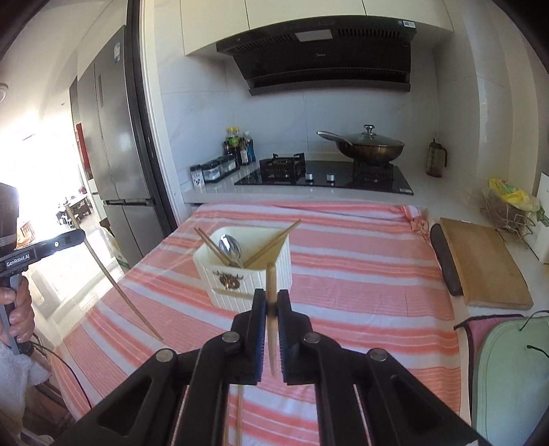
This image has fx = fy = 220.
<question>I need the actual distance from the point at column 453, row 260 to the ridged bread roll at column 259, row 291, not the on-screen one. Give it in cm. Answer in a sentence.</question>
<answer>I don't see any ridged bread roll in this image.</answer>
<question>How far would I have to move to get from the point at column 90, row 240 to the point at column 432, row 368 in a straight line? Give it in cm. Tell me briefly.</question>
<answer>Estimated: 495.2 cm.</answer>
<question>camera to the point at column 201, row 271 distance pls
Give it in cm. Tell me briefly.</question>
<answer>It's about 37.1 cm away.</answer>
<question>Depth-wise, how much farther is the lidded wok at column 365, row 144 than the point at column 453, row 223? Give it in cm. Tell me briefly.</question>
<answer>By about 28.8 cm.</answer>
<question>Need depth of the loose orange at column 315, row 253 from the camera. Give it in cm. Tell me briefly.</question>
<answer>I don't see a loose orange.</answer>
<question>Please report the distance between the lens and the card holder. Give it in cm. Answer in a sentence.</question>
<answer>I can't tell, because I don't see any card holder.</answer>
